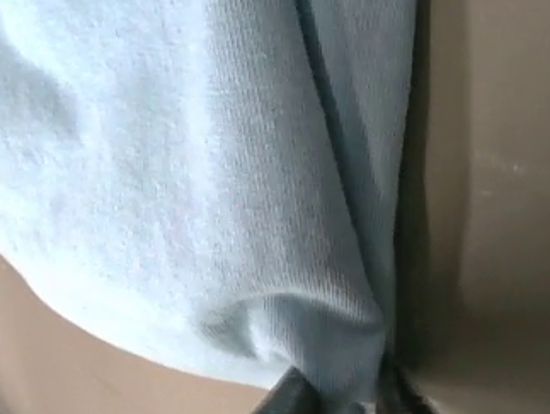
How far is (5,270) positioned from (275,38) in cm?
28.6

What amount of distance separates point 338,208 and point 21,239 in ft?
0.348

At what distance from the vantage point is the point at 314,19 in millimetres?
107

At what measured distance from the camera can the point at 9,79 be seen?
0.173 m

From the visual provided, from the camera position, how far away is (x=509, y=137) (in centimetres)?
10.0

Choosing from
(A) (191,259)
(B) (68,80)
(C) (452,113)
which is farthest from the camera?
(B) (68,80)

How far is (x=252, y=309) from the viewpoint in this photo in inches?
5.05

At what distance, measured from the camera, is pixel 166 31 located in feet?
0.422

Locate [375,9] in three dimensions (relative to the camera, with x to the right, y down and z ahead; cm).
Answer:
(1.5, -2.9, 10.1)

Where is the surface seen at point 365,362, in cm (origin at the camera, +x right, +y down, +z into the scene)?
(1.7, 3.0, 12.6)

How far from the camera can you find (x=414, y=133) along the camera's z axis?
11.3 cm

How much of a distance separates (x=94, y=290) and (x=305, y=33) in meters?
0.091

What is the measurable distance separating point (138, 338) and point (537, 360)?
0.318 feet

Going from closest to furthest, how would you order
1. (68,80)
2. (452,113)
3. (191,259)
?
(452,113), (191,259), (68,80)

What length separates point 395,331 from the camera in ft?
0.460

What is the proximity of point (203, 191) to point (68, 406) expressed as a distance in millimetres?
313

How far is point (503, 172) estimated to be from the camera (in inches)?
4.07

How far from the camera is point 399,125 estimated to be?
10.9cm

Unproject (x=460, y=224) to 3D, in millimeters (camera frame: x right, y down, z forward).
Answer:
(33, 3, 114)

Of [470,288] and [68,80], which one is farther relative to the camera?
[68,80]

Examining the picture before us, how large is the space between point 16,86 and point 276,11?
0.295 ft

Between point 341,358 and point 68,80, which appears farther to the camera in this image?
point 68,80

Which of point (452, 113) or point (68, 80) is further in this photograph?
point (68, 80)
